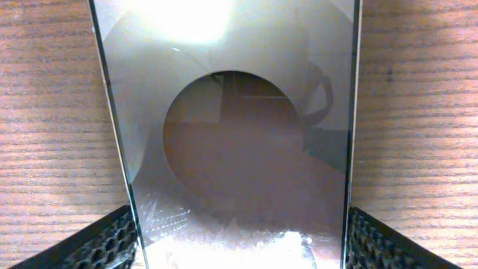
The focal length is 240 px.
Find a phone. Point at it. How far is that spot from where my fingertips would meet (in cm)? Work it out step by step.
Where the fingertips would meet: at (238, 220), depth ≈ 9.5 cm
Phone: at (229, 71), depth ≈ 7.8 cm
Forward = object depth − fingertip depth = 7.8 − 9.5 = -1.7 cm
Right of the fingertips ≈ -0.3 cm
Down from the fingertips ≈ -5.4 cm
Distance = √(forward² + right² + down²) = √((-1.7)² + (-0.3)² + (-5.4)²) = 5.7 cm
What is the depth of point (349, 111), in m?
0.083
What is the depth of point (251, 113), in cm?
8.1
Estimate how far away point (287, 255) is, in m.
0.093
